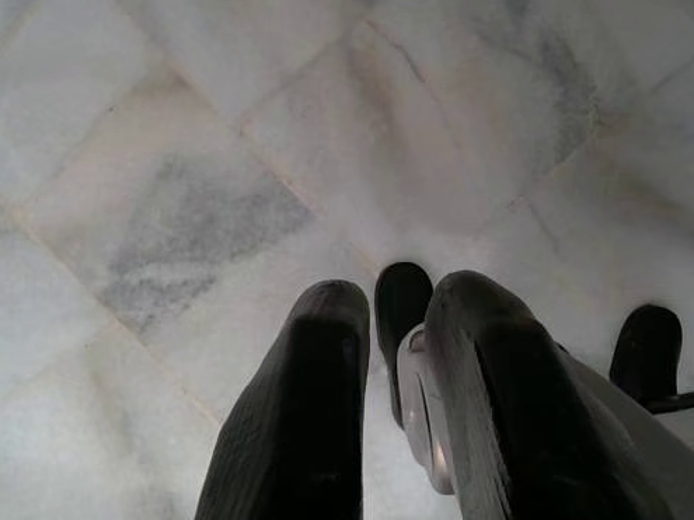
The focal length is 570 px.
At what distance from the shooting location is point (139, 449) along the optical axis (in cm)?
67.7

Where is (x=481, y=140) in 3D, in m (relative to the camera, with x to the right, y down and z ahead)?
(0.159, -0.141, 0.671)

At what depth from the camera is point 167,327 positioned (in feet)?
2.212

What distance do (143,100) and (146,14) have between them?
0.101 metres

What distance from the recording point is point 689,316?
671mm

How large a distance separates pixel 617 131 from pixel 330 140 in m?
0.342

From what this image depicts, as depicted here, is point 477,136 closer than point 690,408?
No

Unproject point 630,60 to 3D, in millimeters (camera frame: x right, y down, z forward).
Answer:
(337, -237, 670)

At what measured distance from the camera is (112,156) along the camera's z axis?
2.212 feet

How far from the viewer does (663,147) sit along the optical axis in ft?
2.197

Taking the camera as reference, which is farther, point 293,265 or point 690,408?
point 293,265

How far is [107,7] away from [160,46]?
79 mm

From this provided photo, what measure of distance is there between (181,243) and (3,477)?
1.154 feet

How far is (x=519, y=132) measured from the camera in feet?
2.200

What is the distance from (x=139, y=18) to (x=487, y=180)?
1.484 ft

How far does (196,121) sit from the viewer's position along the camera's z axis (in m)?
0.672

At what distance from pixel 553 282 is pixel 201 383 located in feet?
1.420

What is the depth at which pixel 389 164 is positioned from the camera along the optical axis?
67.1cm

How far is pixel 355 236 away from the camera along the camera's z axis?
2.202 feet

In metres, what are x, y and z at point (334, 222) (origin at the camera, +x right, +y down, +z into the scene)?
(-0.015, -0.044, 0.671)
